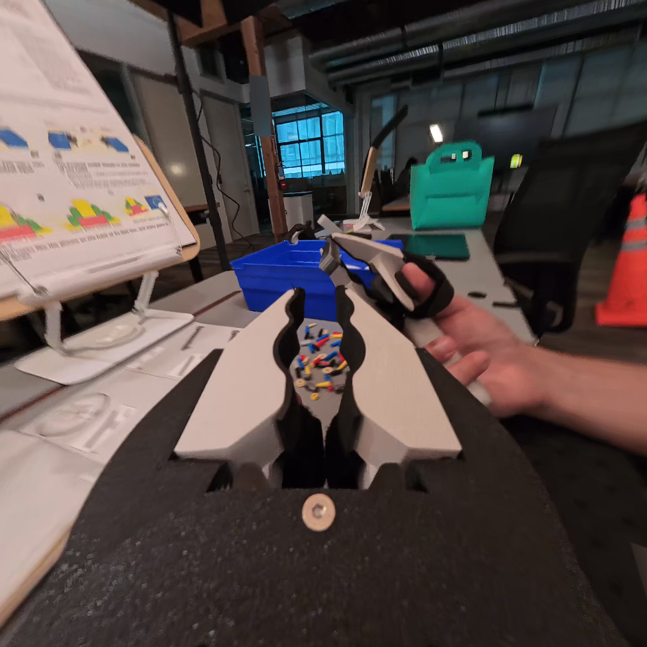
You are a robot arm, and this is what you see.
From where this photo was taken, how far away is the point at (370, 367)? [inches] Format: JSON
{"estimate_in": 3.4}

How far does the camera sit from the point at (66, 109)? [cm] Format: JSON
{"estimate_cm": 39.3}

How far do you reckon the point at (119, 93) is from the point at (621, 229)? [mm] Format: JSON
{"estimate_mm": 6757}

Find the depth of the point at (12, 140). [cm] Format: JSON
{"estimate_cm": 33.5}

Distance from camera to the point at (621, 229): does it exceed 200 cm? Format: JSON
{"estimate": true}

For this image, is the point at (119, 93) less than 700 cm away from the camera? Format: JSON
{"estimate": true}

